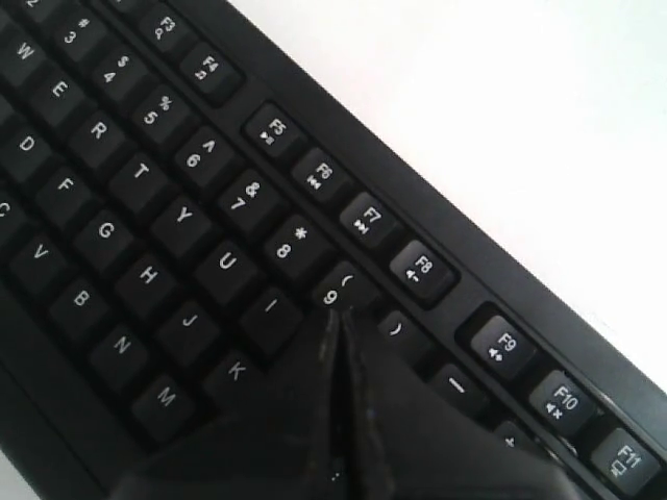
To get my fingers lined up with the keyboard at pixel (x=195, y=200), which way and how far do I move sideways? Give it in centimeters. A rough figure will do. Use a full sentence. I need to move sideways to line up with the keyboard, and the move is 4 centimetres to the left.
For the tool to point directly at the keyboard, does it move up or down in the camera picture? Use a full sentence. In the wrist camera frame, the gripper points at the keyboard by going up.
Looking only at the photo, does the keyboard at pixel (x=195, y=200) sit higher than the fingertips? Yes.
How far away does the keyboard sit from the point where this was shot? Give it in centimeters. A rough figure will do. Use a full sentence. The distance between the lens and the keyboard is 15 centimetres.
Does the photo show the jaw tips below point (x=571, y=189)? Yes.
